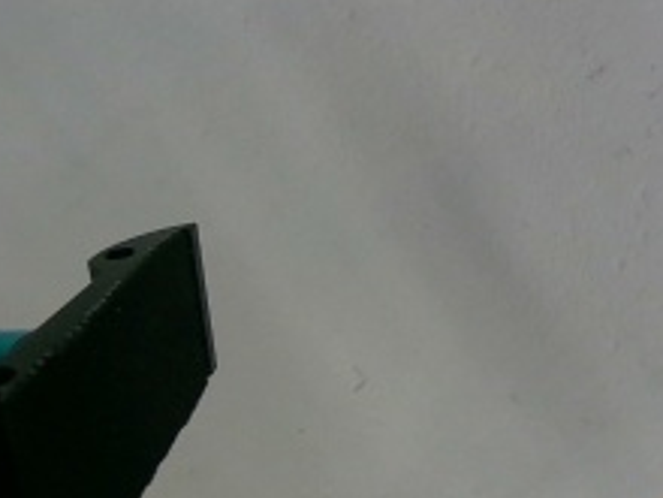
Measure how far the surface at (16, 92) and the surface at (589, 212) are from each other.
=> 18.3 cm.
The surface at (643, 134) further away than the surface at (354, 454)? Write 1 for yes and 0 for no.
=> 0
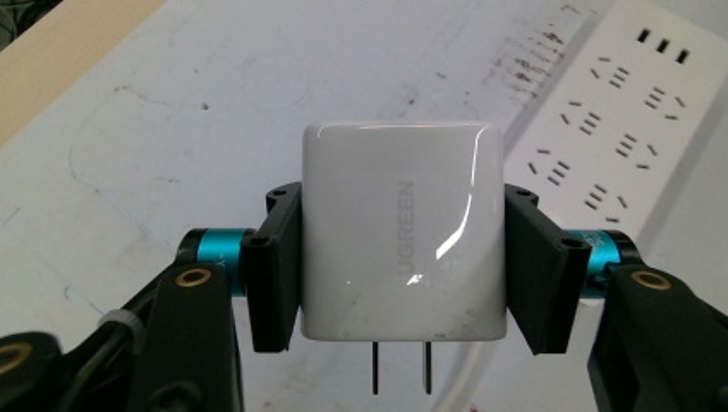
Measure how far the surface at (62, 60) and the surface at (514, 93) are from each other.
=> 34.0 cm.
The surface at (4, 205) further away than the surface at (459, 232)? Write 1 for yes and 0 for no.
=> 1
